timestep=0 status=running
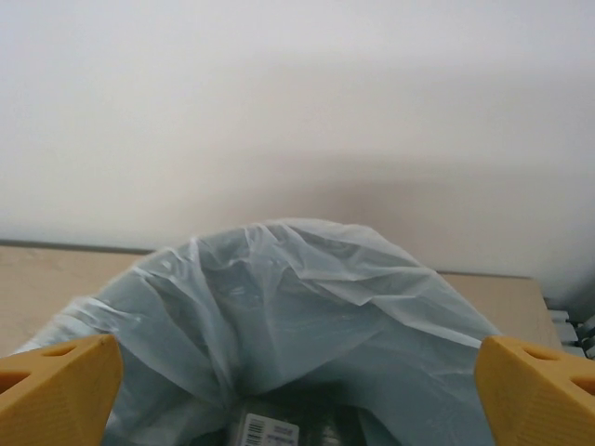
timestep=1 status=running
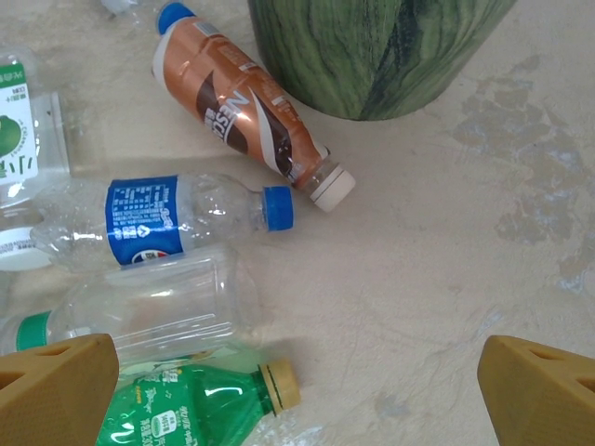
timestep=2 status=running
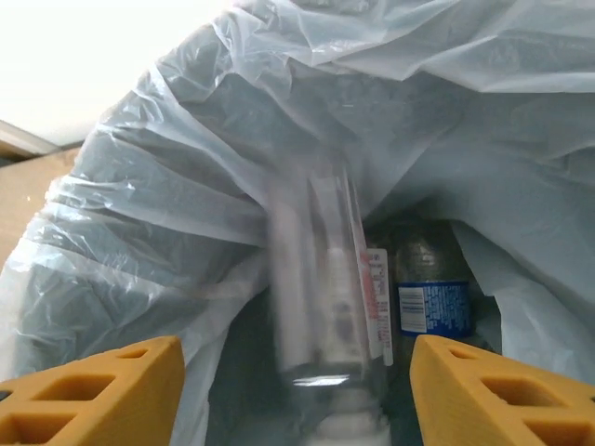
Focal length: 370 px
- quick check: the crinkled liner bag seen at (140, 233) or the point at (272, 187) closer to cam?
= crinkled liner bag seen at (140, 233)
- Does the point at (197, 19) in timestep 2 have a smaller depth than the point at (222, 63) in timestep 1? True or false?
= False
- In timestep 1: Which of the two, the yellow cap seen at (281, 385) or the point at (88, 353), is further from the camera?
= yellow cap seen at (281, 385)
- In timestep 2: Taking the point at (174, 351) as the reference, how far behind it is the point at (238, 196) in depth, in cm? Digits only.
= 13.0
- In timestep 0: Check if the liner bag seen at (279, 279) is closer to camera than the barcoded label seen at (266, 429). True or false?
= True
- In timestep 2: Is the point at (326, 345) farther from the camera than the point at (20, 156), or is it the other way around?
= point at (20, 156)
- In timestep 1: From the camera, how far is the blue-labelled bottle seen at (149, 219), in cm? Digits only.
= 21.6
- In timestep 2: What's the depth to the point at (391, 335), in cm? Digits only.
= 28.9
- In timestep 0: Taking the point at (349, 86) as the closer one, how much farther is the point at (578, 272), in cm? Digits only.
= 15.4
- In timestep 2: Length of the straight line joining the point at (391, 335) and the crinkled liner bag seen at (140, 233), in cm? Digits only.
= 20.7
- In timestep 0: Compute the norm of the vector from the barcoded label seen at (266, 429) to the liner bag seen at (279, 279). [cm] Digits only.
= 17.4
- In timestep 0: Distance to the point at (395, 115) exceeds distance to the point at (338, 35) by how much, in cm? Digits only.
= 4.8
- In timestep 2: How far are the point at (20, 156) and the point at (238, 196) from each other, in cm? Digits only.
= 62.7
